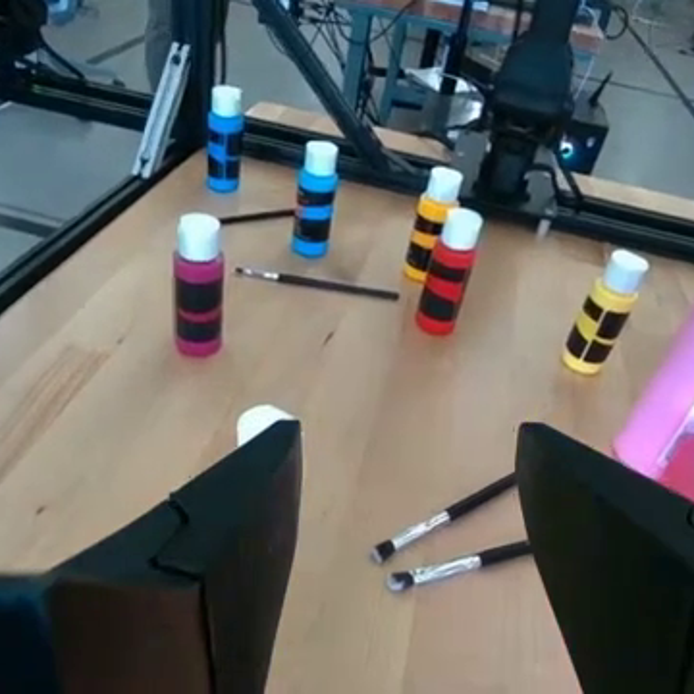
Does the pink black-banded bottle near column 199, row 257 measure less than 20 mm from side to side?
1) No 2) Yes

1

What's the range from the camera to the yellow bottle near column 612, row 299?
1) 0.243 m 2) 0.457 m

2

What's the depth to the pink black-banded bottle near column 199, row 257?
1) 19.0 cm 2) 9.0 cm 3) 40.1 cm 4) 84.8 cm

3

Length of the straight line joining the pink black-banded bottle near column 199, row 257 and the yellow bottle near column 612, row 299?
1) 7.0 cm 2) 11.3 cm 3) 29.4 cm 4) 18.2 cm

3

